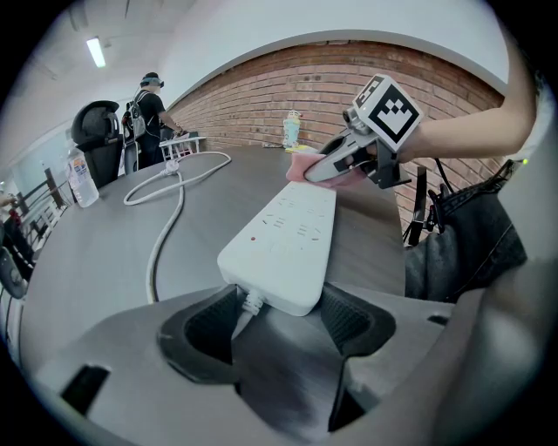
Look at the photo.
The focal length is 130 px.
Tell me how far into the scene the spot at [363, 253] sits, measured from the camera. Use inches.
5.8 in.
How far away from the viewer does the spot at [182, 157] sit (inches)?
18.7 in.
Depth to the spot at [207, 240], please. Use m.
0.146 m.
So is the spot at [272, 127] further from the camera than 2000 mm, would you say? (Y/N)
N.
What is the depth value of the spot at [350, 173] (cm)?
20.4 cm.
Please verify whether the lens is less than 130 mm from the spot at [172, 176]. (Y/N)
N.
